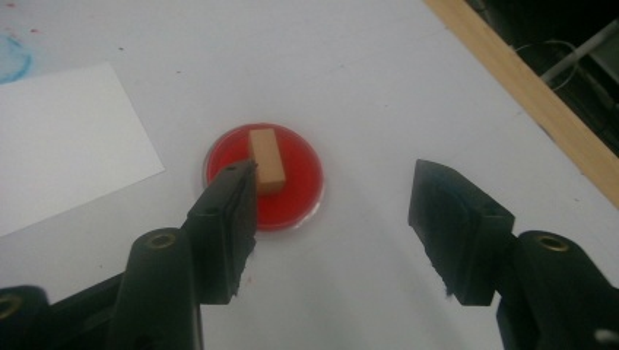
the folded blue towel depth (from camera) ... Not in view
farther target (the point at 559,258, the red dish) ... The red dish
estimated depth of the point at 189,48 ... 25.1 cm
